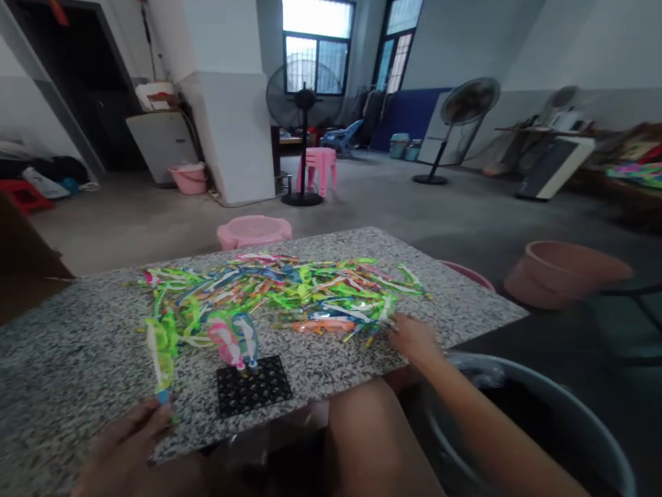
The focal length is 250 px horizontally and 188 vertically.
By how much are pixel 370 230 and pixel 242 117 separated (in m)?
1.673

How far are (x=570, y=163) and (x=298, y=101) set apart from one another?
8.345ft

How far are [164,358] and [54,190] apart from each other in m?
3.064

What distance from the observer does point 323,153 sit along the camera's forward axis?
256.4cm

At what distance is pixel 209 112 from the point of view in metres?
1.852

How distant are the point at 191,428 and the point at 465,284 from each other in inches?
28.79

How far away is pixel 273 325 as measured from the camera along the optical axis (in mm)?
516

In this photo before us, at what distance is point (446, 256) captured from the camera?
1.834 meters

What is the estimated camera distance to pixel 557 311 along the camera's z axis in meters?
1.345

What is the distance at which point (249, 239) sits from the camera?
1.023 meters

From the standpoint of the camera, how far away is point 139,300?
556 millimetres

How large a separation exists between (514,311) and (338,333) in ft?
1.448

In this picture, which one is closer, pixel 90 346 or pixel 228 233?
pixel 90 346

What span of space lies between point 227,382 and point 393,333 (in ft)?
1.045

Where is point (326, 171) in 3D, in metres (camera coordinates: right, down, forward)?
(-0.064, -1.084, 2.732)

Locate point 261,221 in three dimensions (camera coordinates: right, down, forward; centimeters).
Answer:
(-33.0, -16.7, 115.5)

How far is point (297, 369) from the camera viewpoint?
43.2 cm

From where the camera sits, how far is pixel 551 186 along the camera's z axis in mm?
2936

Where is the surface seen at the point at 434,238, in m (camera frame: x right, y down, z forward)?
(0.793, -0.102, 2.064)
